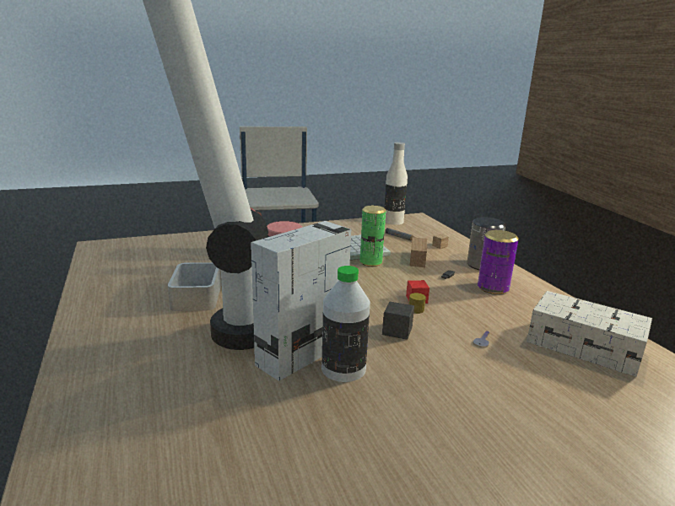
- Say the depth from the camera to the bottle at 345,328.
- approx. 70.7 cm
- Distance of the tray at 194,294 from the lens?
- approx. 91.7 cm
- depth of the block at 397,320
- approx. 84.9 cm
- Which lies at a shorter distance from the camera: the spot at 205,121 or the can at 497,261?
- the spot at 205,121
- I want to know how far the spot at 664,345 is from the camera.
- approx. 244.6 cm
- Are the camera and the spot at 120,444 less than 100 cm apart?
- yes
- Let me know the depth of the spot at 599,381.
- approx. 76.2 cm
